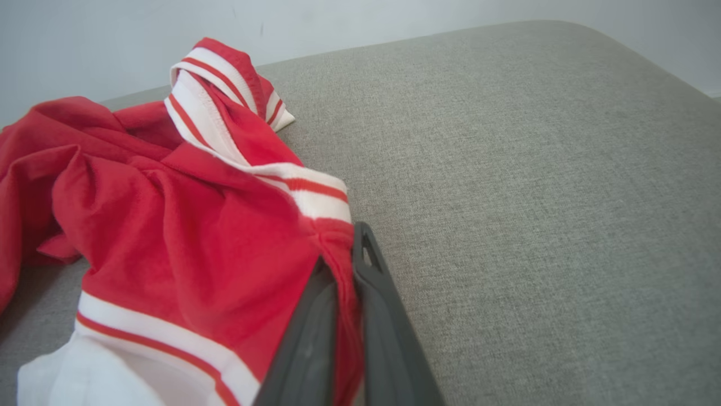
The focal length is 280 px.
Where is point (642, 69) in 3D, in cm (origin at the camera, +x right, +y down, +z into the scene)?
(24.3, -11.6, 22.5)

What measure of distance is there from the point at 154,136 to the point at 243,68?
75 millimetres

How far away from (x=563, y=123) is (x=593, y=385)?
157 mm

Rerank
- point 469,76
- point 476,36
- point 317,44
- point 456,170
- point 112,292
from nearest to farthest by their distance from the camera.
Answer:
point 112,292
point 456,170
point 469,76
point 476,36
point 317,44

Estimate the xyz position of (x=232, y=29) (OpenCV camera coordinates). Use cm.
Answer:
(-19.7, -26.7, 41.3)

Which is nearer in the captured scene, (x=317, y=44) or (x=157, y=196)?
(x=157, y=196)

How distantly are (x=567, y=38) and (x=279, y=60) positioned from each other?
0.396m

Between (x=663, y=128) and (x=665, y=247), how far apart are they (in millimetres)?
103

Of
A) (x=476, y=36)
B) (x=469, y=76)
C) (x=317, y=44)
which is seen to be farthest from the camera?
(x=317, y=44)

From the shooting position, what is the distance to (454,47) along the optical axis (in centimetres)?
27.8

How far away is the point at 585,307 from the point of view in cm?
11.4

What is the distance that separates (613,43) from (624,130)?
17.3cm

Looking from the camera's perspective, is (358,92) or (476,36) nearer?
(358,92)

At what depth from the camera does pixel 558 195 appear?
147mm

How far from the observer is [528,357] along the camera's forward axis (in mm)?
108

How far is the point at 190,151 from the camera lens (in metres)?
0.144

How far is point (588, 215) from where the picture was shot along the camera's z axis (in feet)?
0.451

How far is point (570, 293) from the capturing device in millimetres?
118

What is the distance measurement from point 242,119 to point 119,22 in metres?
0.459

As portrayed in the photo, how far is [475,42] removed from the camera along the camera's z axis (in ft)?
0.929

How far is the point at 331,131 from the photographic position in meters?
0.200

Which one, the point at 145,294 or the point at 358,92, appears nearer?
the point at 145,294

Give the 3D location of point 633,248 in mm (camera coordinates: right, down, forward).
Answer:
(127, 21, 124)
